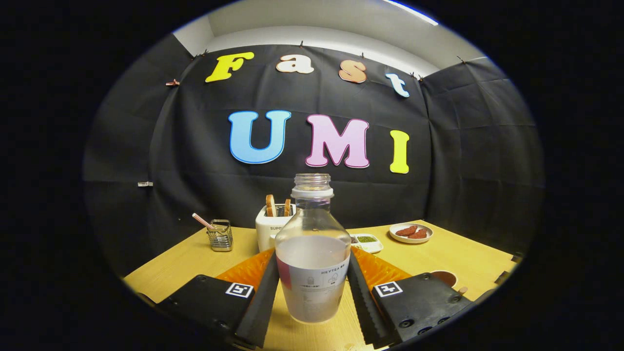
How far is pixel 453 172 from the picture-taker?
2.739 feet

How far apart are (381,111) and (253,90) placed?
775 mm

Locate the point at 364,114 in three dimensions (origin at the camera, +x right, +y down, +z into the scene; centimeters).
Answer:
(27.8, -45.0, 83.0)

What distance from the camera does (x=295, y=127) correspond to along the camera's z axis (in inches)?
29.22

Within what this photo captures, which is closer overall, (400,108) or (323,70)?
(323,70)

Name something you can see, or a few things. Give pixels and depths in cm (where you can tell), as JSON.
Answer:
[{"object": "toaster", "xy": [271, 226], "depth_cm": 35.8}, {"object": "plate", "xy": [411, 233], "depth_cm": 57.9}, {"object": "bench", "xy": [438, 256], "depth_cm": 36.4}, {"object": "wire basket", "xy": [220, 235]}, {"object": "uncapped bottle", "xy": [312, 254], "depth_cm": 9.6}, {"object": "cup", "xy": [444, 278]}]

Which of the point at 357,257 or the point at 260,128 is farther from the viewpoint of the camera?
the point at 260,128

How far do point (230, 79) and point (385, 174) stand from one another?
44.49 inches

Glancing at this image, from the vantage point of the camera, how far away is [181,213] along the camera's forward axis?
611 millimetres

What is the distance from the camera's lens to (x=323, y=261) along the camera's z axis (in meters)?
0.095

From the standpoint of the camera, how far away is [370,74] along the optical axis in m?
0.849

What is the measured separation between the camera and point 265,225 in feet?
1.168

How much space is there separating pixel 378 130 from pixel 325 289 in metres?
0.948

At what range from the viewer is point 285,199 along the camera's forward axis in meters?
0.742

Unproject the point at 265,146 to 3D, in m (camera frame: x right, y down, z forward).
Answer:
(-0.243, -0.195, 0.712)

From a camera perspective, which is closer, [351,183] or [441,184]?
[351,183]

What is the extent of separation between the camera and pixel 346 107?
80.5 centimetres

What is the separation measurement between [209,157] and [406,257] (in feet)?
3.136
